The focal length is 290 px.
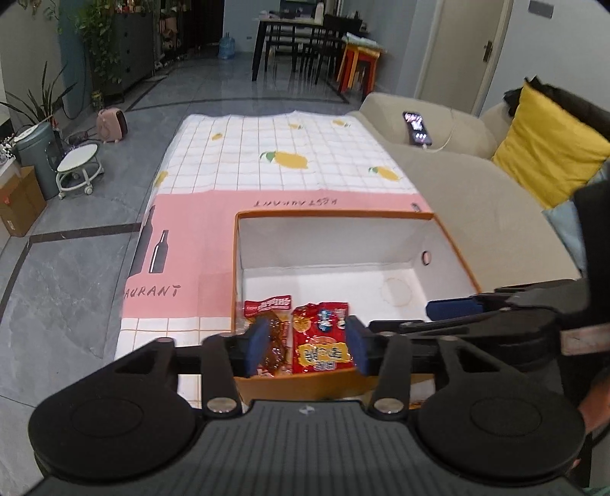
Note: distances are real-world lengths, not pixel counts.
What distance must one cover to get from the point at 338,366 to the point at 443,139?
936 mm

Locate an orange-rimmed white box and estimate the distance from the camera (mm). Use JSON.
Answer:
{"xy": [336, 214], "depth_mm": 375}

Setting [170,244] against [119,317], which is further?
[119,317]

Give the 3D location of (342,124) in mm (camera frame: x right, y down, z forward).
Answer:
(118, -434, 873)

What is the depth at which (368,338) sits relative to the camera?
10.8 centimetres

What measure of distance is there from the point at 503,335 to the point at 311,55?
150.18 inches

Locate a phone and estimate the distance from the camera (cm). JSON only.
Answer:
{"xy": [418, 128], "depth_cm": 87.5}

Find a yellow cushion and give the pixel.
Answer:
[549,153]

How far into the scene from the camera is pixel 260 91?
94.07 inches

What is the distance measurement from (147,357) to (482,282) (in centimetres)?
56.2

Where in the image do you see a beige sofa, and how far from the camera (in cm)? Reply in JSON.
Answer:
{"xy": [477, 183], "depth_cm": 73.3}

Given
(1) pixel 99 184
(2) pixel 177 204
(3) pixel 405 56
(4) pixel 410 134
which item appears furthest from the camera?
(3) pixel 405 56

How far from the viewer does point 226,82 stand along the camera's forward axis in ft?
8.324

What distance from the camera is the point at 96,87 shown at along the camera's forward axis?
1.809m

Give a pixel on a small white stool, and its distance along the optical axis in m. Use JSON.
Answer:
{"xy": [78, 168], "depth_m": 1.028}

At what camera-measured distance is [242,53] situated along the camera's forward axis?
12.005ft

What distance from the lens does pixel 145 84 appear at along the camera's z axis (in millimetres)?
2526

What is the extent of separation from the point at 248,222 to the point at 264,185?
248 mm

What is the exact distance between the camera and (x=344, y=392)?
0.277 m

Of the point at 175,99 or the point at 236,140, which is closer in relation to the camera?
the point at 236,140

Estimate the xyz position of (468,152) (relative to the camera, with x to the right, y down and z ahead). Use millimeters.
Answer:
(635, -406, 936)

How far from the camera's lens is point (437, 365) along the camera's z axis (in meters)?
0.084

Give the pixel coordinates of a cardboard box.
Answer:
(17, 202)
